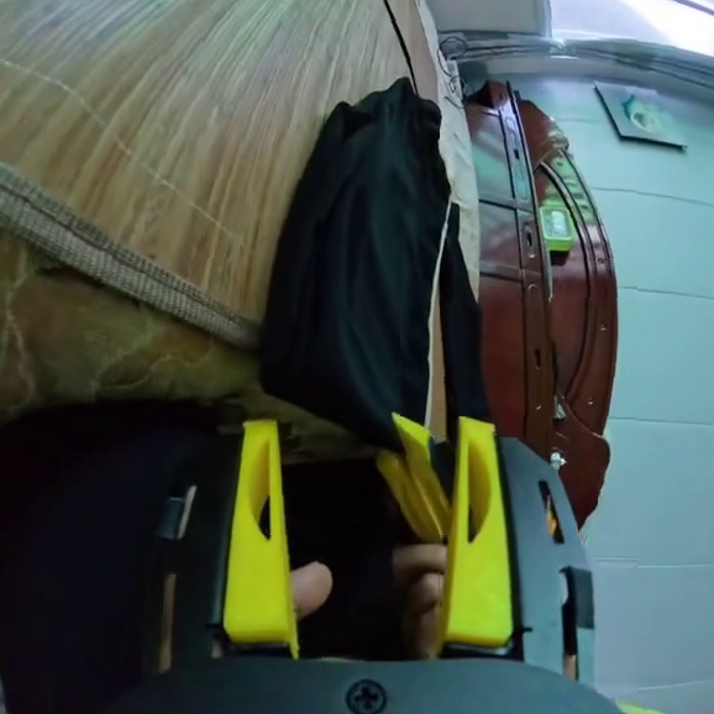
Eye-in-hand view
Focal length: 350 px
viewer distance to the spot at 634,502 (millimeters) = 1060
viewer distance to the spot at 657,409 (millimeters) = 1132
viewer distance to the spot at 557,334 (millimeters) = 1314
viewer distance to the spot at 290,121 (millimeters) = 225
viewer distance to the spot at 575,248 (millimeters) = 1421
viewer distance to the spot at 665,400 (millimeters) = 1128
